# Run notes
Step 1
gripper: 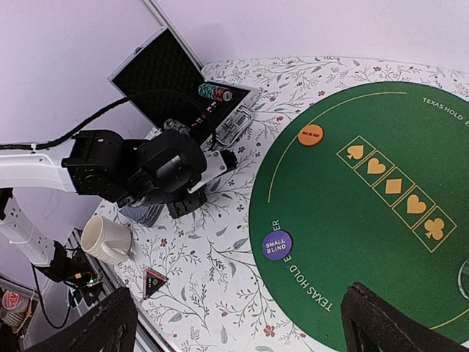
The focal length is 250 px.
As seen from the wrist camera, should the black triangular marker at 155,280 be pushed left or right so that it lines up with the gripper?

Right.

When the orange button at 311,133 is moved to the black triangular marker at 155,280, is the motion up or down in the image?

Down.

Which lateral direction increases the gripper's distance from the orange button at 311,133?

Left.

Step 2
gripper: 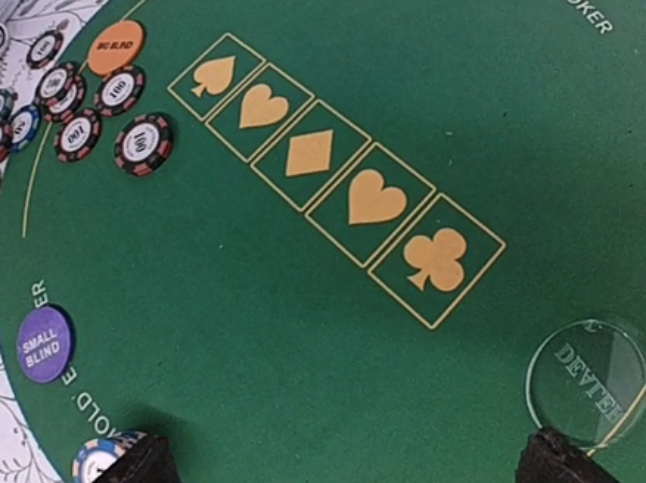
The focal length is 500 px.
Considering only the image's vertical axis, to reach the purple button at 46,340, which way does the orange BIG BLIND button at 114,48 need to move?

Down.

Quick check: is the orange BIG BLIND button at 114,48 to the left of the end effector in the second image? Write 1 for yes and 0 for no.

1

